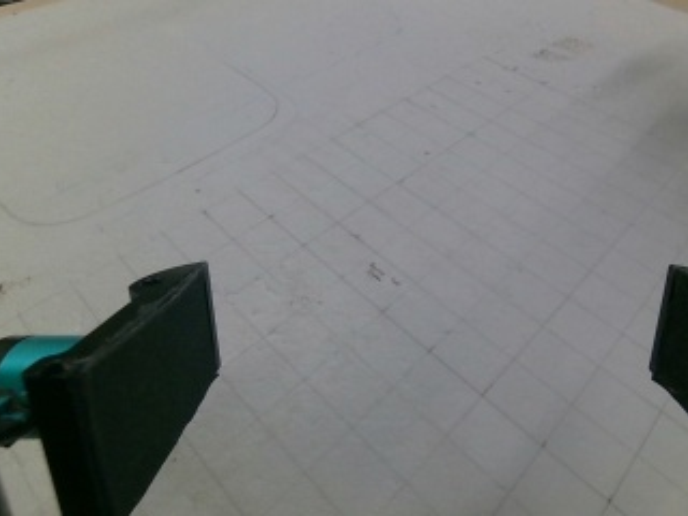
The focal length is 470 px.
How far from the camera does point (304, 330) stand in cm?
17.7

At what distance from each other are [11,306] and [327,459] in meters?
0.134

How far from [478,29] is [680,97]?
146 millimetres

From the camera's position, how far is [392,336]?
0.174 meters

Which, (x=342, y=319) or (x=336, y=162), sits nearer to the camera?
(x=342, y=319)

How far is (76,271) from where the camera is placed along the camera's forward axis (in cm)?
19.7

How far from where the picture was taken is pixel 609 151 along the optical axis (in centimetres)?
24.3

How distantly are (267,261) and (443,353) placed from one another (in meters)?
0.082

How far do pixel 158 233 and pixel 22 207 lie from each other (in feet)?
0.215

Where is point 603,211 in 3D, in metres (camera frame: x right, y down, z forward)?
(0.125, -0.022, 0.213)

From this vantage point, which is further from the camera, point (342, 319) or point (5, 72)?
point (5, 72)

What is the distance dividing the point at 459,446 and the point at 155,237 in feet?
0.489

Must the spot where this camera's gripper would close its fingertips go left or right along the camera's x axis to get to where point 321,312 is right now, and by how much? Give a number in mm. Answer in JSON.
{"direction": "left", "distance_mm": 28}

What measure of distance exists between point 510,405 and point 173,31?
32.2cm

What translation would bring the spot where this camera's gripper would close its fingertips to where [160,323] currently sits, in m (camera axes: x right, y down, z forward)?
(-0.050, 0.003, -0.034)

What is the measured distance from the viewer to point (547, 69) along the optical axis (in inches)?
11.77

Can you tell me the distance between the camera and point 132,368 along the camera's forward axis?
0.232 ft

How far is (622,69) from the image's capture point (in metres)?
0.299

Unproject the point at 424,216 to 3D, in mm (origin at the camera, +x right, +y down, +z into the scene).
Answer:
(38, -19, 213)

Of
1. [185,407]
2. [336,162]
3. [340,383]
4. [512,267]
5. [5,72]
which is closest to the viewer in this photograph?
[185,407]

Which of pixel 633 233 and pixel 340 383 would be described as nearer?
pixel 340 383

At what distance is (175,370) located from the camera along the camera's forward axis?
82 millimetres

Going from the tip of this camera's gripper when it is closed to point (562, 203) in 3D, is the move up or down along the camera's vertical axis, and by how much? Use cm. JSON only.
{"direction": "up", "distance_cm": 3.4}

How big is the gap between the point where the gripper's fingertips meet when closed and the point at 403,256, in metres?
0.086

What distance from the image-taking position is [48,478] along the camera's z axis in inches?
5.65

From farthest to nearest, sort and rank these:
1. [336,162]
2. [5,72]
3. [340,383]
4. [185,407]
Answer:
[5,72] > [336,162] > [340,383] > [185,407]

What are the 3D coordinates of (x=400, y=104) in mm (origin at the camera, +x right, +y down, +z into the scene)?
(34, -91, 273)
